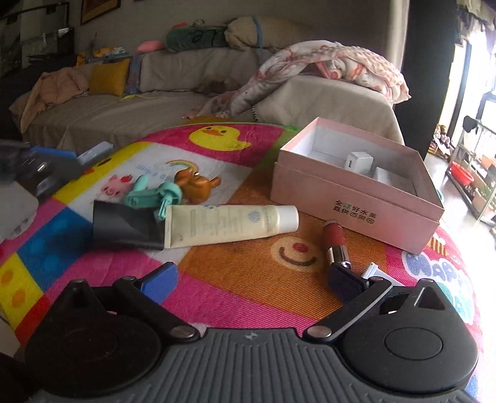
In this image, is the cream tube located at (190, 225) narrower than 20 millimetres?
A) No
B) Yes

A

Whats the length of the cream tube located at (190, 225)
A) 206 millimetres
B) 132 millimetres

B

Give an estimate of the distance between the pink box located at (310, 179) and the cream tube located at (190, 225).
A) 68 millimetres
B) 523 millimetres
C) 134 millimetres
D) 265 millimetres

C

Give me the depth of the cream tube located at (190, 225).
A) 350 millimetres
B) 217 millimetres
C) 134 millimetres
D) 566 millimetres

B

